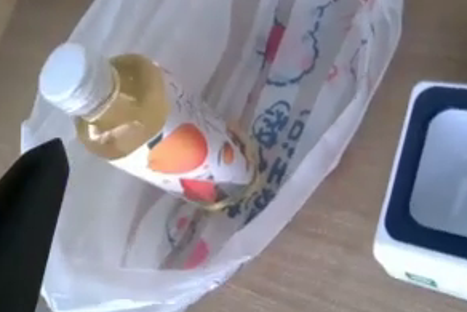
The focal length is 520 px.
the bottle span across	2.5 in
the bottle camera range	12.2 in
